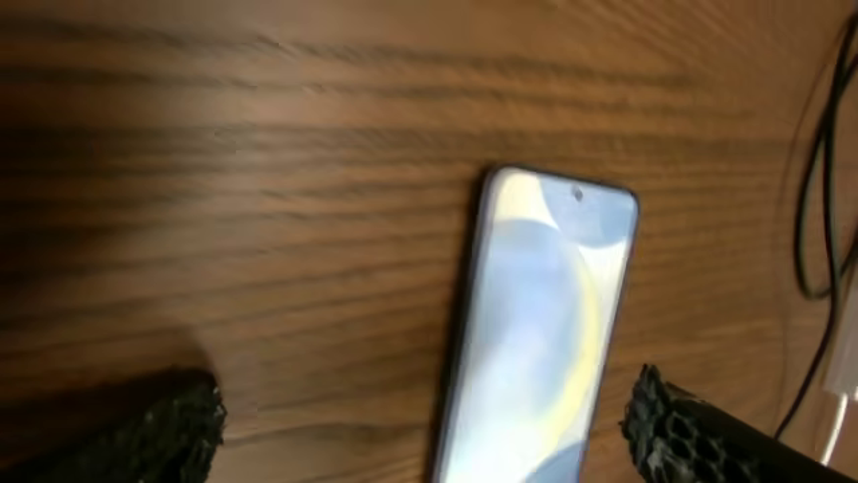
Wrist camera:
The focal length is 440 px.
Prompt: left or right of the jaws: the phone
Response: Right

Prompt: What is the depth value of the phone? Round it. Spell it out.
Response: Fourteen centimetres

Prompt: Identify whether the end effector should move up or down in the wrist image to point at the phone.
Response: Up

